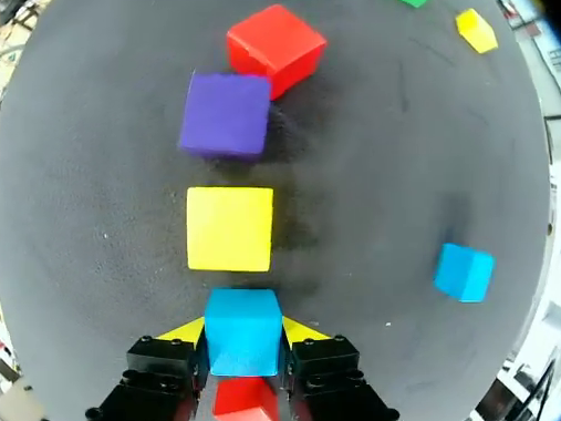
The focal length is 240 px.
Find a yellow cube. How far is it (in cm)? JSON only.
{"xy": [229, 229], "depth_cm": 8.0}
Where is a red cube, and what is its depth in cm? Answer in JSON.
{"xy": [276, 44], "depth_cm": 6.7}
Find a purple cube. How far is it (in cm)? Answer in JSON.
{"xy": [225, 114], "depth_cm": 7.3}
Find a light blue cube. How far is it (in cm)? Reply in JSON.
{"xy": [243, 334], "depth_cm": 8.5}
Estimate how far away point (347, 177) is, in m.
0.106
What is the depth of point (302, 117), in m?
0.101
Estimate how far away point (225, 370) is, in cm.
8.7
